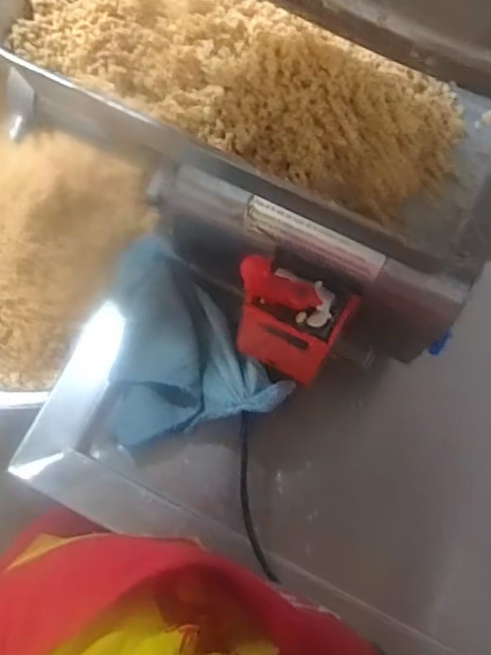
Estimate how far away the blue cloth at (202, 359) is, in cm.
62.9
